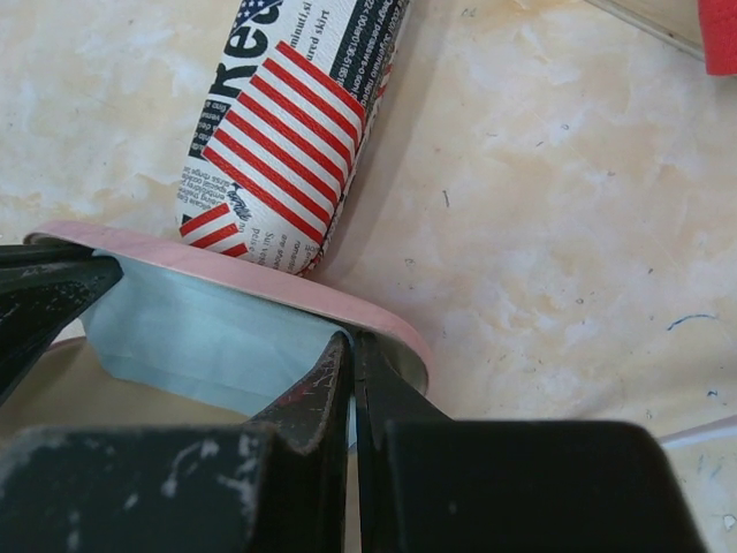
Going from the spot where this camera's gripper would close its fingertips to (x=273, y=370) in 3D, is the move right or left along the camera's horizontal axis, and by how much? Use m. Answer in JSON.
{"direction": "left", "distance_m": 0.033}

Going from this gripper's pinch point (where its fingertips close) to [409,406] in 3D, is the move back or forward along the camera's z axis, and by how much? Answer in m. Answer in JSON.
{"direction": "back", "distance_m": 0.063}

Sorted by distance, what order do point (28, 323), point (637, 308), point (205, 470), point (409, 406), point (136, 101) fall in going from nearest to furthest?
1. point (205, 470)
2. point (409, 406)
3. point (28, 323)
4. point (637, 308)
5. point (136, 101)

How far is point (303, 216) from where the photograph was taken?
0.547ft

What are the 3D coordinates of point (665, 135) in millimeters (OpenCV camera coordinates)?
(117, -57, 176)

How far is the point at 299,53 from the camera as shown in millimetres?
164

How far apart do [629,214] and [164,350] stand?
0.194m

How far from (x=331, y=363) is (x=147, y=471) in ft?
0.265

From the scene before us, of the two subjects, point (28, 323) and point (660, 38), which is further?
point (660, 38)

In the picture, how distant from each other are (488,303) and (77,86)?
0.736 feet

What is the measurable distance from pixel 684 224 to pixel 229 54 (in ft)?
0.607

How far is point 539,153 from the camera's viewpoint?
18.3 cm

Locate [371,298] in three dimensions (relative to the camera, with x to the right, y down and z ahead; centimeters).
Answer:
(0.1, 0.8, 18.9)

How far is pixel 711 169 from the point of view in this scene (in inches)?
6.79

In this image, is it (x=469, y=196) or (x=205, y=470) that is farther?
(x=469, y=196)

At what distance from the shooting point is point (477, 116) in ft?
0.620

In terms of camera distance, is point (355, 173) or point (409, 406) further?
point (355, 173)

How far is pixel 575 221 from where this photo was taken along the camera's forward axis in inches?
7.03

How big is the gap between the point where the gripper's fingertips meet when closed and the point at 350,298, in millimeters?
14

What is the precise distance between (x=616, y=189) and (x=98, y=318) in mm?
214

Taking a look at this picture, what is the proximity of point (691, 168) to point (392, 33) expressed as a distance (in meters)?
0.127

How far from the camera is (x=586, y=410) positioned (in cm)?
17.1

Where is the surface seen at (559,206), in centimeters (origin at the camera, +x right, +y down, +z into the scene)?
(7.6, -2.9, 18.0)

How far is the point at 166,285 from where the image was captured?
0.173m

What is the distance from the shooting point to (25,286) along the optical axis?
0.453 ft

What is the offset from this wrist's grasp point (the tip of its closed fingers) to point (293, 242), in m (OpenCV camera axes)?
(-0.024, -0.034, 0.019)

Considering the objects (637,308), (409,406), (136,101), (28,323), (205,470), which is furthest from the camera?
(136,101)
